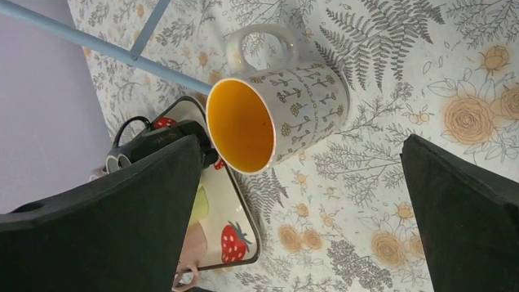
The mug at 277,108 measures 12.7 cm across.
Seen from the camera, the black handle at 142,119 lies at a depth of 59.9 cm.
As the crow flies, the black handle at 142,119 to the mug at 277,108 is 40.4 cm.
